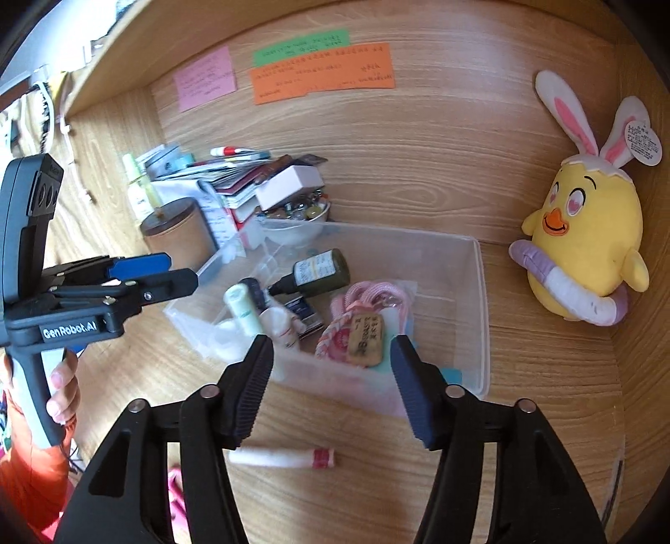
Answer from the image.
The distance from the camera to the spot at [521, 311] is 229 millimeters.
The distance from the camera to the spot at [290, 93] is 293 millimeters.
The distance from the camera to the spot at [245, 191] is 329 millimeters.
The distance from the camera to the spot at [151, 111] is 353 millimeters.
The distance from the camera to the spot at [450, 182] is 299 millimeters.
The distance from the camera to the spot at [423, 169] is 304 millimeters.
